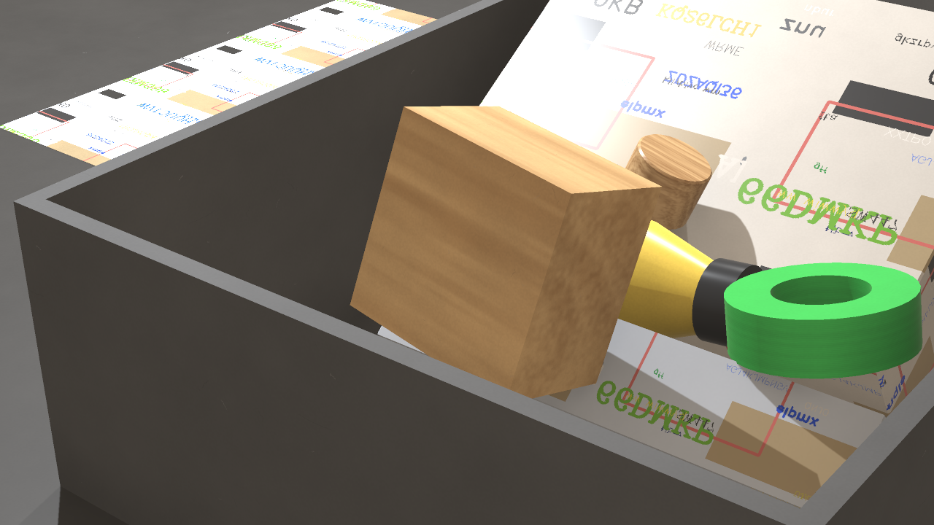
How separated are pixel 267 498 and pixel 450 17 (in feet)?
0.892

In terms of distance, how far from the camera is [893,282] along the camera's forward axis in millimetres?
493

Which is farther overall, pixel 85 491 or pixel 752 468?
pixel 85 491

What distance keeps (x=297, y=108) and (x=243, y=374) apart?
16.7 centimetres

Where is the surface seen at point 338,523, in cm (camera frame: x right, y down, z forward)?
(-4.0, 8.1, 47.8)

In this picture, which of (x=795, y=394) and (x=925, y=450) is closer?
(x=925, y=450)

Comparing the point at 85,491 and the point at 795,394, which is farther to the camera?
the point at 85,491

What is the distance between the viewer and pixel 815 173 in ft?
1.962

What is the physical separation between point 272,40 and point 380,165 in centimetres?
36.6

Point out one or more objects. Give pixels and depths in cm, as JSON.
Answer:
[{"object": "block", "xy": [503, 247], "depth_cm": 46.8}]

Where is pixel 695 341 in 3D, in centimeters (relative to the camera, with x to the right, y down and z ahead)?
(9.2, 3.2, 61.8)

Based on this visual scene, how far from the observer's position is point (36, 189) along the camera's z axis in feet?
2.662

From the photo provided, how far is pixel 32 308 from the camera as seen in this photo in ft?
1.784

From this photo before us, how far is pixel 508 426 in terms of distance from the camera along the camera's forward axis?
413 millimetres

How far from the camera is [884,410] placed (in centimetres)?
57.4

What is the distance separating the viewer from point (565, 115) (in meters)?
0.658

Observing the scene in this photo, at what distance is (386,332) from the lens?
0.553m

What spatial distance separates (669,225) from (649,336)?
94mm
